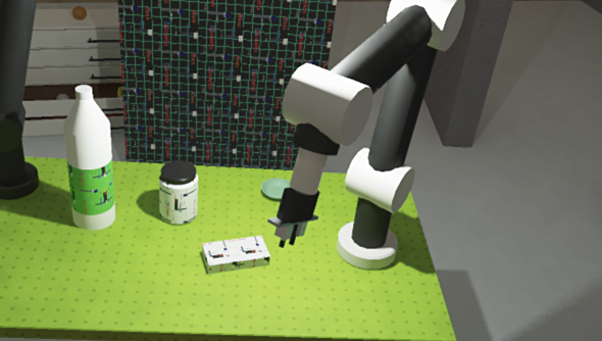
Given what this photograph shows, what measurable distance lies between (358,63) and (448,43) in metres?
0.248

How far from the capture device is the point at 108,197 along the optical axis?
1456mm

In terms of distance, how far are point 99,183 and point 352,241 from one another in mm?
533

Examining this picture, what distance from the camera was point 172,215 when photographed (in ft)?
4.920

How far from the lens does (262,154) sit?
2.813 m

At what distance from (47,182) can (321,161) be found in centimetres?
79.5

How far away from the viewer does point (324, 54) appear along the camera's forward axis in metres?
2.581

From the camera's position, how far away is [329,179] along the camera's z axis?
172.0 centimetres

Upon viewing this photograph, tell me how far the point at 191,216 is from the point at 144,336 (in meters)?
0.324

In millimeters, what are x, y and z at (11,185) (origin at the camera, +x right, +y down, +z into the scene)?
(-627, 32, 1516)

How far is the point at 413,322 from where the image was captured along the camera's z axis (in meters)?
1.350

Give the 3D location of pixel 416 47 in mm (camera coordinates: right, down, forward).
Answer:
(195, -207, 1190)

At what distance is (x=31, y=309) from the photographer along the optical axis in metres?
1.276

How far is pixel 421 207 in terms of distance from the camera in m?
2.879

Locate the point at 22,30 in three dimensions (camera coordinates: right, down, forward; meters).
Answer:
(-0.534, -0.270, 1.350)

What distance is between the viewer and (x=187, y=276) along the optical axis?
1.390 meters

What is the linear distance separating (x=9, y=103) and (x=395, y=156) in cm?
78.4
